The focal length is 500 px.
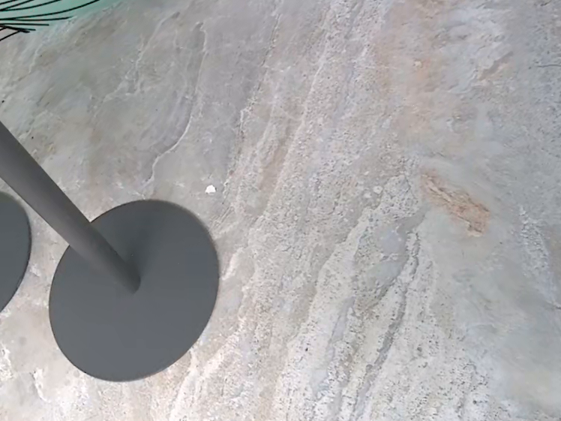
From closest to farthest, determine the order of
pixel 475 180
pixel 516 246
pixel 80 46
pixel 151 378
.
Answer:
pixel 151 378
pixel 516 246
pixel 475 180
pixel 80 46

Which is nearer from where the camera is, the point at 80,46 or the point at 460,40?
the point at 460,40

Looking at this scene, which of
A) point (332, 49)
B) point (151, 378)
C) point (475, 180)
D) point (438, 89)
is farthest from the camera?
point (332, 49)

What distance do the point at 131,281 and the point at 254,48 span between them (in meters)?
0.234

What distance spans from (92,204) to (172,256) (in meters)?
0.094

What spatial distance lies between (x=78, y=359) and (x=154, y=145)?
0.187m

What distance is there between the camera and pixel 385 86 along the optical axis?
0.441 meters

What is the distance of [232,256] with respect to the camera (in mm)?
382

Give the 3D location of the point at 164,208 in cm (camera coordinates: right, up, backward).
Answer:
(-9.6, 0.1, -40.8)

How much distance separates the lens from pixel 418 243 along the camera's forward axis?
373mm

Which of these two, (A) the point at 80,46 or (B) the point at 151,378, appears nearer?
(B) the point at 151,378

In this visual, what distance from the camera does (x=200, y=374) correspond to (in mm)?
338

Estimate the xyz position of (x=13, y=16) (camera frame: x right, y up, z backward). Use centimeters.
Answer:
(-31.2, 21.4, -55.7)

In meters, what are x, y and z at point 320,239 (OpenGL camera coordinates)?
(0.025, -0.021, -0.382)

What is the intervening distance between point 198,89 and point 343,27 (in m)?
0.131

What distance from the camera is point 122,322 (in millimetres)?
362

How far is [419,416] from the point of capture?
0.318 m

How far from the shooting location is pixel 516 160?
39.6 cm

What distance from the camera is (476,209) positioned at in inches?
15.00

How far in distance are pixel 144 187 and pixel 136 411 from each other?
177mm

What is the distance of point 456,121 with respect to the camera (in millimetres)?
417

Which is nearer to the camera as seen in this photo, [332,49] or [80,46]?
[332,49]

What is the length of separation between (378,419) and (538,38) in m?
0.290
